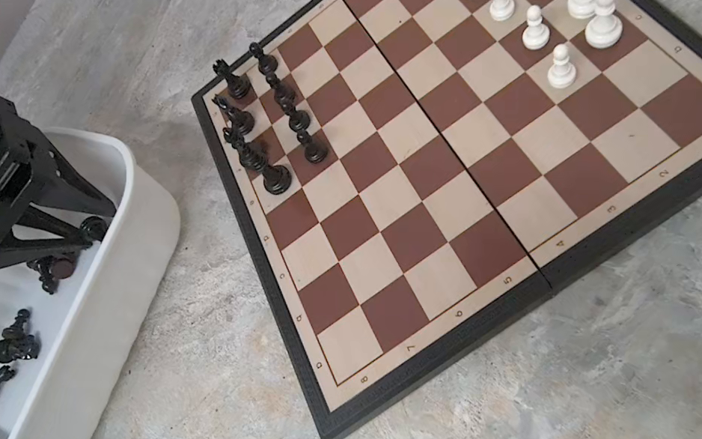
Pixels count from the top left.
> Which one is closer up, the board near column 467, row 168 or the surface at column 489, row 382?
the surface at column 489, row 382
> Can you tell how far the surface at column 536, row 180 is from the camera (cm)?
around 28.0 centimetres
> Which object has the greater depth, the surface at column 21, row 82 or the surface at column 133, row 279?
the surface at column 21, row 82
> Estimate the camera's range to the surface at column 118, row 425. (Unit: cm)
around 35.5 centimetres
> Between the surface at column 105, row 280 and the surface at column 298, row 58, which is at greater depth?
the surface at column 298, row 58
